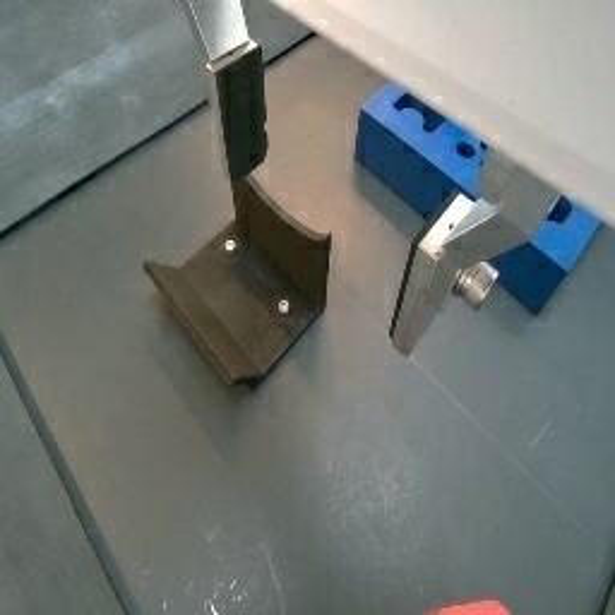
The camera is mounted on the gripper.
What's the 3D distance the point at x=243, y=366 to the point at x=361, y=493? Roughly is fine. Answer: 114 millimeters
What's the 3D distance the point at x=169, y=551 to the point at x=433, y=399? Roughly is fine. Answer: 217 millimeters
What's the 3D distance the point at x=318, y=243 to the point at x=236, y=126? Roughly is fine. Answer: 149 millimeters
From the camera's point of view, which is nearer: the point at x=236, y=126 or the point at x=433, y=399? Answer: The point at x=236, y=126
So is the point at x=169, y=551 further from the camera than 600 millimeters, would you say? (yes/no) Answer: No
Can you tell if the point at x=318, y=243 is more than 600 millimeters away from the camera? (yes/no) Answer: No
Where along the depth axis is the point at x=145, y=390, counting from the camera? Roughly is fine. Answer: 308 millimeters
